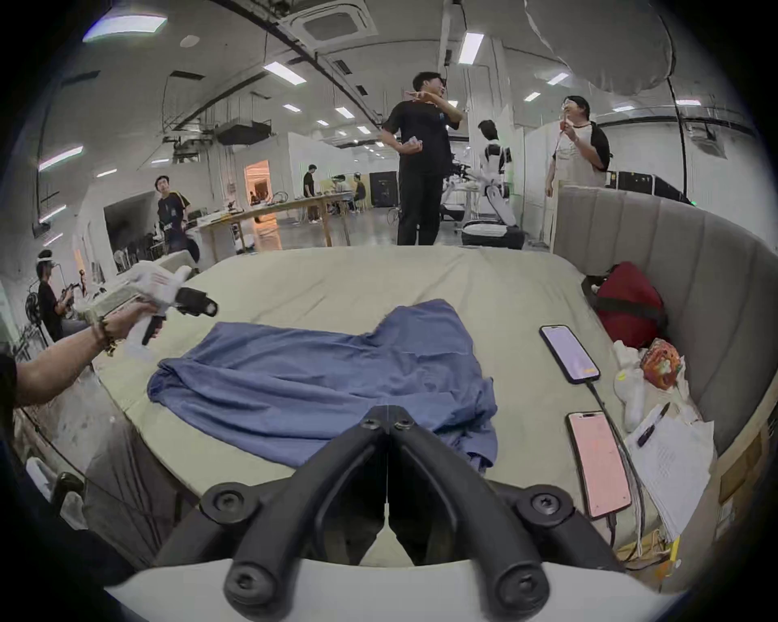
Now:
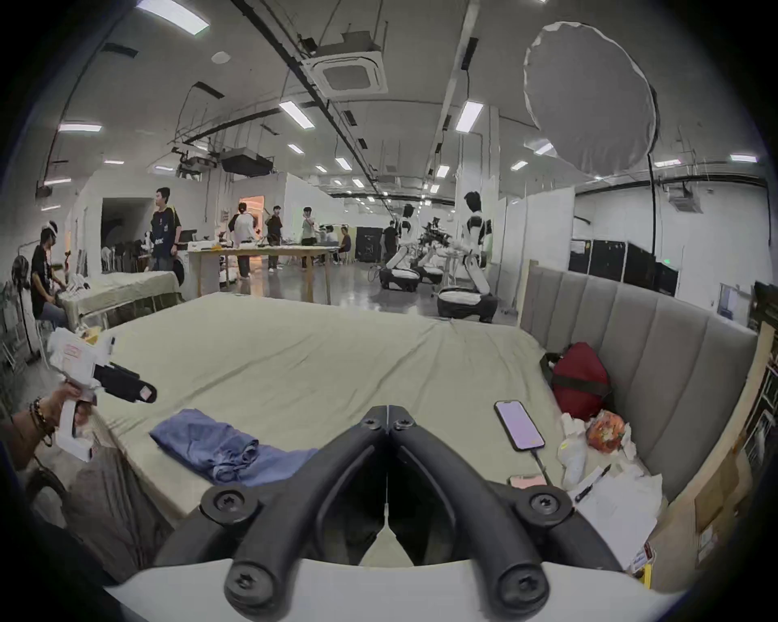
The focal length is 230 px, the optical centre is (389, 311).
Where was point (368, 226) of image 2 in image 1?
[381, 171]
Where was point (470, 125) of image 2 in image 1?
[473, 57]
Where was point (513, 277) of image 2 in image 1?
[538, 209]
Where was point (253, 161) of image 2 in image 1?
[249, 128]
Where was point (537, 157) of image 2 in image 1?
[550, 87]
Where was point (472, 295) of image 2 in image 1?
[497, 226]
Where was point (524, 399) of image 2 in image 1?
[571, 324]
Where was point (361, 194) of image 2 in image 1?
[369, 141]
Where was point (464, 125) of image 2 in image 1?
[467, 58]
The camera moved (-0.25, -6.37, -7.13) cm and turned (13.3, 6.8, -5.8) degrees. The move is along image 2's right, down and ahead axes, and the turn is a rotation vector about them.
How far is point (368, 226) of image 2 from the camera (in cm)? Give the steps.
In image 1: (381, 171)
Lens distortion: too large to triangulate
Depth ~ 762.7 cm
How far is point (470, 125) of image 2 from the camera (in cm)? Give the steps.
In image 1: (473, 57)
Lens distortion: too large to triangulate
Depth ~ 327.4 cm
